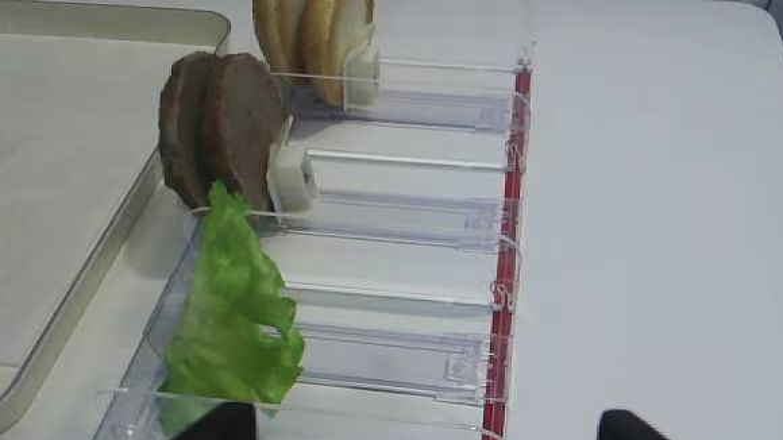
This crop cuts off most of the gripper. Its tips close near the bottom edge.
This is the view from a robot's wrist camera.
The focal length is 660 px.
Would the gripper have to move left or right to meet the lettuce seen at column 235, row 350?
left
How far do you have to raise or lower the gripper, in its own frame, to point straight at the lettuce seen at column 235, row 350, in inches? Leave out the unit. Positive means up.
-2
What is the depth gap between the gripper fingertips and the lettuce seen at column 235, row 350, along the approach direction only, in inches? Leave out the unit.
6
